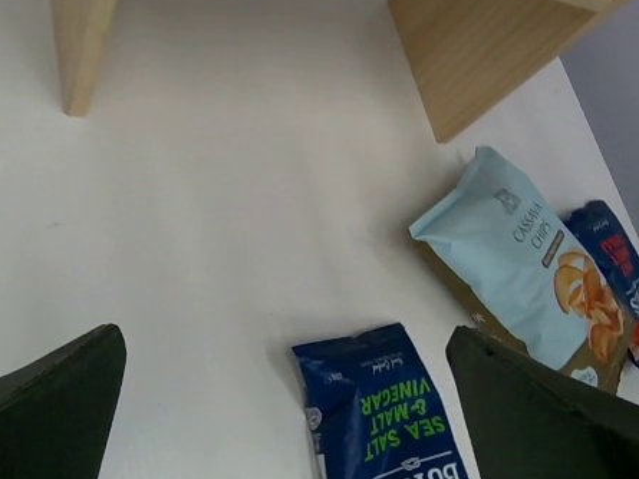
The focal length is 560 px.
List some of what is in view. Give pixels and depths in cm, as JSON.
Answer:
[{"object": "green-lettered bag", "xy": [397, 459], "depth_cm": 41.4}]

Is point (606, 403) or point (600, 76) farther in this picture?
point (600, 76)

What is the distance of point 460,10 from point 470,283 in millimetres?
292

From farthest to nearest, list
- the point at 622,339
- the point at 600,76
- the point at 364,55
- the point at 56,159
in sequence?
the point at 600,76
the point at 364,55
the point at 622,339
the point at 56,159

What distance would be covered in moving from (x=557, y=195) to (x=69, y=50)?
0.571 m

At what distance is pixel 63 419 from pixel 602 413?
0.097 meters

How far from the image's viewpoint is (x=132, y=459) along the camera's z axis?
1.134 ft

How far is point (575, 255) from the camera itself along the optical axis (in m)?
0.540

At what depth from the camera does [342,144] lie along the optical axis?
0.557m

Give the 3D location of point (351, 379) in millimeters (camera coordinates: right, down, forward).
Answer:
(23, 101, 401)

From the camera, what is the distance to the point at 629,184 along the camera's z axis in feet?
2.776

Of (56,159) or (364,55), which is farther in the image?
(364,55)

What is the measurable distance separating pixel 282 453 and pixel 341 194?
24.2 centimetres

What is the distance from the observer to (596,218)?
68.5 cm

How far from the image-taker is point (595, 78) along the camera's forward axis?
886 mm

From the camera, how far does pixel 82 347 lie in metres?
0.122

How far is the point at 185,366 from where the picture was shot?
15.27 inches

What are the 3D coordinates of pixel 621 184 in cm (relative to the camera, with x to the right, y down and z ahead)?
(45.2, -8.2, 85.8)
